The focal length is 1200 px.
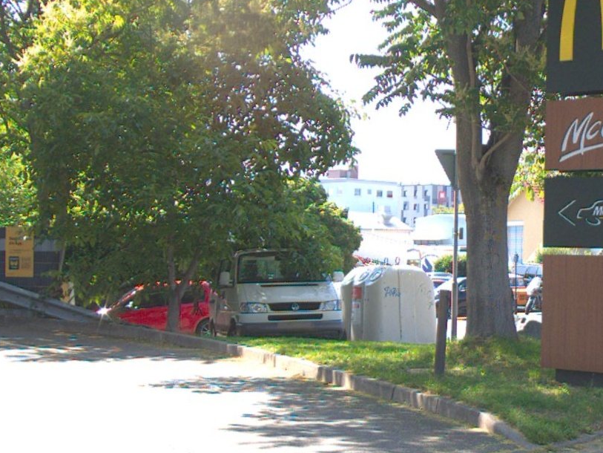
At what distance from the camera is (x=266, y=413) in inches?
411

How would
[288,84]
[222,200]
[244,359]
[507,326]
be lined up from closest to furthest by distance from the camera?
[507,326]
[244,359]
[222,200]
[288,84]

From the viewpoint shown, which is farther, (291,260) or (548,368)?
(291,260)

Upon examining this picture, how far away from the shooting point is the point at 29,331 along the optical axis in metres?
19.4

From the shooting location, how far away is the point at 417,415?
1015 cm

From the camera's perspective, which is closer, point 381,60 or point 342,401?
point 342,401

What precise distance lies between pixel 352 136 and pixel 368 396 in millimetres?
11464

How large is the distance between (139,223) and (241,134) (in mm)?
3388

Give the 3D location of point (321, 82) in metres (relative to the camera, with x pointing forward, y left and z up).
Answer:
(22.35, -0.39, 2.53)

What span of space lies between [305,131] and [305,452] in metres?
15.0

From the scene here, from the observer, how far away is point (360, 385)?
1223cm

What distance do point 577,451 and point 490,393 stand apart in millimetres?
1554

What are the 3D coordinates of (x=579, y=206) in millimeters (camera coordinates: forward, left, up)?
(11570, -2721, 201)

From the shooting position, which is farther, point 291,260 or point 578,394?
point 291,260

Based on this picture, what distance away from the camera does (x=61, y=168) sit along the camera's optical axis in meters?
21.1

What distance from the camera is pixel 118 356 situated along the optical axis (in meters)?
15.8

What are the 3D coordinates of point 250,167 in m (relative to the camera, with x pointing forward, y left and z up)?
(22.81, 0.94, 1.05)

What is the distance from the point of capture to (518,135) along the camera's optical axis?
44.5 feet

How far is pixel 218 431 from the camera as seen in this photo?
923 centimetres

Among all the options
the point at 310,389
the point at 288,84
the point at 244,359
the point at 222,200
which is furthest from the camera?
the point at 288,84

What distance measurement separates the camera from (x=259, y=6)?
41.1ft

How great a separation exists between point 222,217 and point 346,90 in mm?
3941

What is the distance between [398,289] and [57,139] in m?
6.57
